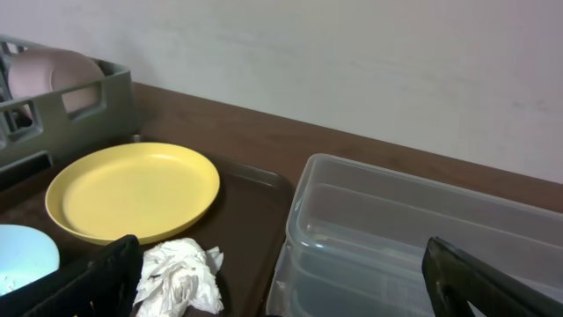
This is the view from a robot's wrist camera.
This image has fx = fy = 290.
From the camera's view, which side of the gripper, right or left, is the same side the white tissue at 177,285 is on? left
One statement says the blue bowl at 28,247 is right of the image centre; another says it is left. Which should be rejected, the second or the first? the first
